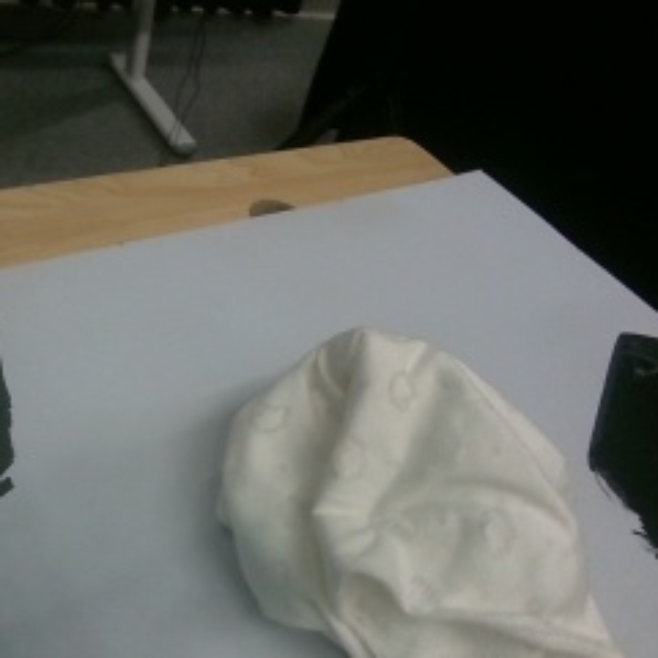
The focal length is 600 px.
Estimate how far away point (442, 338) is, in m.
0.410
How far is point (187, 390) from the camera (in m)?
0.325
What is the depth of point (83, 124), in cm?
156.4
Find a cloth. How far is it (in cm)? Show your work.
Location: (409, 494)
Opposite edges: (220, 493), (566, 493)
Size in pixels = 566 - 220 = 346 px
Actual size ≈ 14.0 cm
Distance = focal length × actual size / size in pixels = 600 × 14.0 / 346 = 24.3 cm
